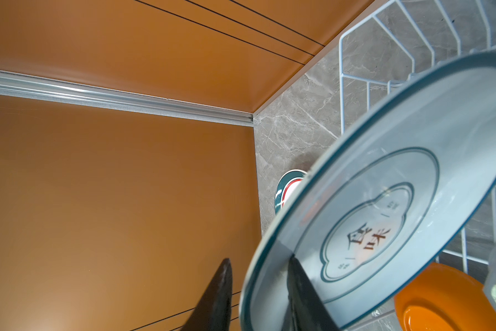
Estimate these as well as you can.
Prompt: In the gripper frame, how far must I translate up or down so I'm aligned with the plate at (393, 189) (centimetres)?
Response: 2.7 up

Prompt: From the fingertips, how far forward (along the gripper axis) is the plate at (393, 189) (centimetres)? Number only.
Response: 2.3

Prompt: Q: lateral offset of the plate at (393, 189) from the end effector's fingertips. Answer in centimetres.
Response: 7.6 to the right

